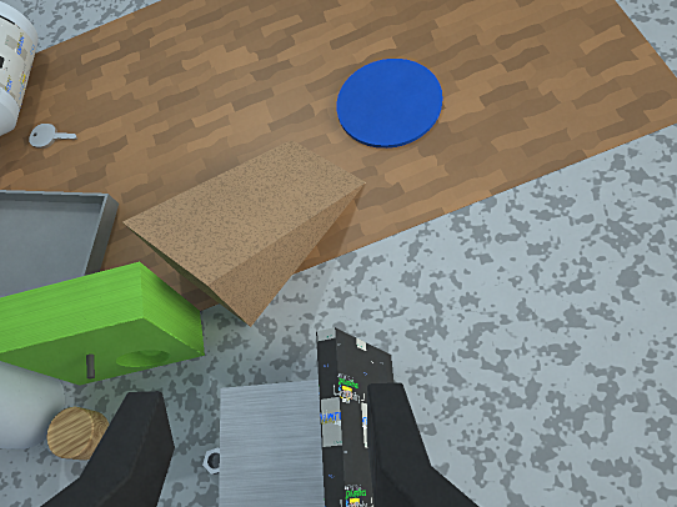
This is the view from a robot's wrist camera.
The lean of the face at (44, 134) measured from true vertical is 90°.
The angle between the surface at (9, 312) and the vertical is 90°.
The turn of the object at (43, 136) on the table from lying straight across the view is 9°.
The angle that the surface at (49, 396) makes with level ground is 88°.
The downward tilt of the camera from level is 64°.
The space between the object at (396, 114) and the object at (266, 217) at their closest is 2.8 cm.
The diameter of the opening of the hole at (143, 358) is 3.8 cm.
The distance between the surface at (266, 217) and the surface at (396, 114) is 15.4 cm.
